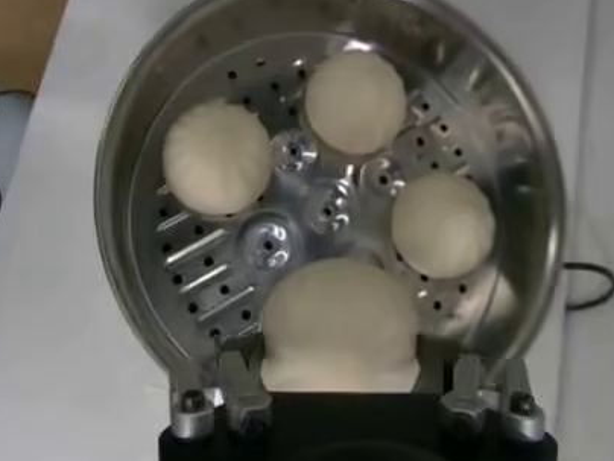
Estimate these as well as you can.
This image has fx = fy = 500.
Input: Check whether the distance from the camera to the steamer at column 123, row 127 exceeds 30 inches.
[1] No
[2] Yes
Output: [1]
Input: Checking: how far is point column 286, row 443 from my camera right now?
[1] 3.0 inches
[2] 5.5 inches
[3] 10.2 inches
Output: [2]
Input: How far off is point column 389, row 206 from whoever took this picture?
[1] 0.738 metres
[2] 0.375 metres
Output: [2]
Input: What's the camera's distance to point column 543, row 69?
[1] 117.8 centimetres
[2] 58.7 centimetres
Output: [2]
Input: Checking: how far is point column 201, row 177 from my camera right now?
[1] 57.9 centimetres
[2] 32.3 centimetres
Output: [2]
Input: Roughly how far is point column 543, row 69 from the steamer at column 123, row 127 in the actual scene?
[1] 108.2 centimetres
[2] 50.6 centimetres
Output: [2]
